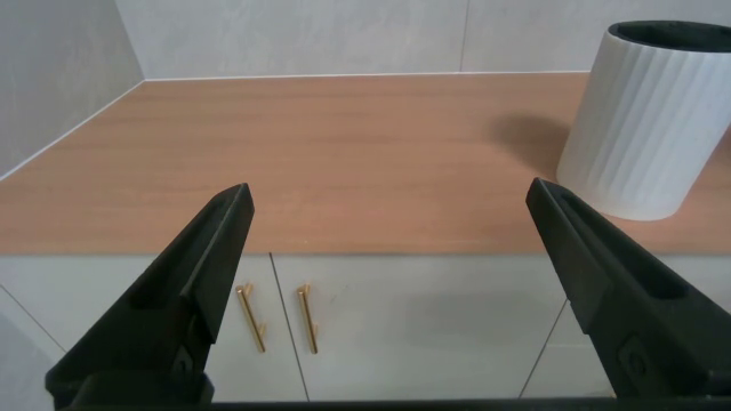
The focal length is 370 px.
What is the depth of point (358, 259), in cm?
45.3
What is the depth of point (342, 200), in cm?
49.1
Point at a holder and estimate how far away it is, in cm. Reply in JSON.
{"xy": [657, 114], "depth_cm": 37.5}
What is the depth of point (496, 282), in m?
0.481
